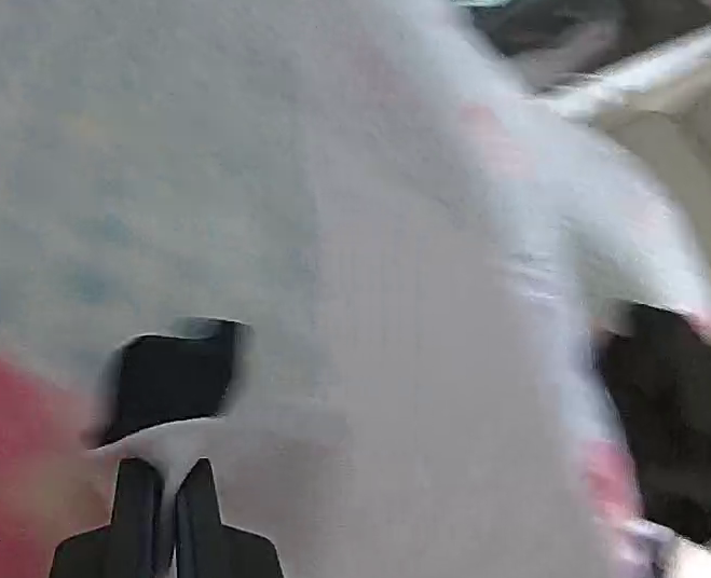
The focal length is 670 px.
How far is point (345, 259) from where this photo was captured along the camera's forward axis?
1.057ft

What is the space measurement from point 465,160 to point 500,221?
0.072 m

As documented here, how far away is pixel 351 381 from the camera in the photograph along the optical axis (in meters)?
0.264

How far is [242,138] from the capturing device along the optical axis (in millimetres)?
308

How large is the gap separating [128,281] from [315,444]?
85 mm

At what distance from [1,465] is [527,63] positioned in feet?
8.032

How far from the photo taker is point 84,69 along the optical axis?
236mm

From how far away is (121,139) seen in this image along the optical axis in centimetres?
22.9

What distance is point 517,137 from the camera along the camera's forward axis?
1.035 m

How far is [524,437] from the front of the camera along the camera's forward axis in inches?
15.94

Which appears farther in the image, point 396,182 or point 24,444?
point 396,182

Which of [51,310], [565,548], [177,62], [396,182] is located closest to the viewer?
[51,310]

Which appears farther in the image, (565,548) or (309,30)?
(309,30)

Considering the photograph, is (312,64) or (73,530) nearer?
(73,530)

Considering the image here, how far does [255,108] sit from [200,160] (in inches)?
3.45

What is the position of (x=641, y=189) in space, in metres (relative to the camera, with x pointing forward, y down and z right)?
(1.156, -0.182, 0.547)

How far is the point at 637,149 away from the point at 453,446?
137.8cm

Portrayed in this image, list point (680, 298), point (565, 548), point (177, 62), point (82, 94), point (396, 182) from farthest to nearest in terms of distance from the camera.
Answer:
point (680, 298)
point (396, 182)
point (565, 548)
point (177, 62)
point (82, 94)

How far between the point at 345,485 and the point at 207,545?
0.135 metres

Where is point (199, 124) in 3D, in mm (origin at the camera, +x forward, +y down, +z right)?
(283, -73, -67)

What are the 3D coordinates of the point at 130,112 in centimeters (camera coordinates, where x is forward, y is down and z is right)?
(24.4, -7.1, -8.6)

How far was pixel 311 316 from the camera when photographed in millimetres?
264

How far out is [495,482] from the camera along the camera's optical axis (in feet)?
1.089
